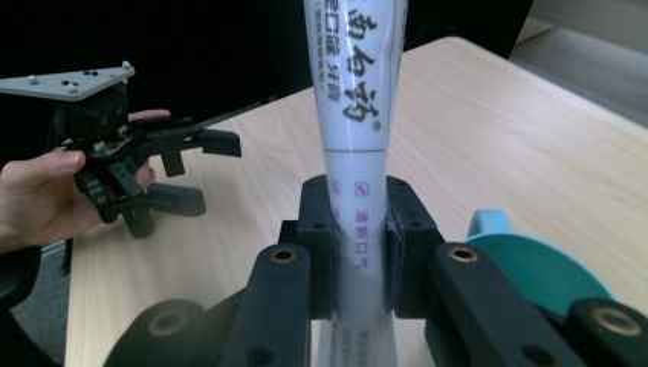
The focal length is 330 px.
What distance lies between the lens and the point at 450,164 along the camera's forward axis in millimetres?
360

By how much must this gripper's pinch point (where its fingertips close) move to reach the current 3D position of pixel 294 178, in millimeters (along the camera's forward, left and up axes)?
(263, 42, 12)

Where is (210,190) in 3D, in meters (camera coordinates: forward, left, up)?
(0.379, 0.129, -0.008)

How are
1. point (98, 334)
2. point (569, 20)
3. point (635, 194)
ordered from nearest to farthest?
point (98, 334) < point (635, 194) < point (569, 20)

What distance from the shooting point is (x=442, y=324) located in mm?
69

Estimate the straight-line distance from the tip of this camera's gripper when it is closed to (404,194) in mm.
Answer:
25

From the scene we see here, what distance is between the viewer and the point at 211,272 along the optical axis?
1.001 ft

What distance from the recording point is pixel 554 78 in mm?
1566

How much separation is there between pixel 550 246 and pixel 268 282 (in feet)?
0.578

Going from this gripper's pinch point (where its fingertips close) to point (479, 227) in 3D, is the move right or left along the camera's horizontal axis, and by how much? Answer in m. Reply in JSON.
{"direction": "right", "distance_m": 0.086}

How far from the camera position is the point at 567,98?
41.1 cm

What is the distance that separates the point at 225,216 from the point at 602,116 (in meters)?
0.442

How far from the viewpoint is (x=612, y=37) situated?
1.220m

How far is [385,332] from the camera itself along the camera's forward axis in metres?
0.090

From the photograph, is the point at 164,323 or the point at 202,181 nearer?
the point at 164,323

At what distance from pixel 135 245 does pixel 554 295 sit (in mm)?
357

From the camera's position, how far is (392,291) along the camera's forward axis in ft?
0.278

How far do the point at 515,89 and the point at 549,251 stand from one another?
32.9cm

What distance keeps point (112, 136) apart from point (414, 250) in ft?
0.941

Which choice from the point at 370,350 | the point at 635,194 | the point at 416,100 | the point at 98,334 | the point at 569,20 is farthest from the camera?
the point at 569,20

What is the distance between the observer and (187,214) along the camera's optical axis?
0.806ft

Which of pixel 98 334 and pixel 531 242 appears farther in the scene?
pixel 98 334

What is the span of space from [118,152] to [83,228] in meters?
0.108

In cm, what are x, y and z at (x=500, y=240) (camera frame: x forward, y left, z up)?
(18.8, -10.1, -3.3)

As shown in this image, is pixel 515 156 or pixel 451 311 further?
pixel 515 156

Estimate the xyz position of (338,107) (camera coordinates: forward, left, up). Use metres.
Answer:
(0.074, -0.003, 0.017)

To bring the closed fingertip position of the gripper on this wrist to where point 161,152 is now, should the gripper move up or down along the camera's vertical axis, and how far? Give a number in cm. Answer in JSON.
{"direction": "up", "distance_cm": 3.5}
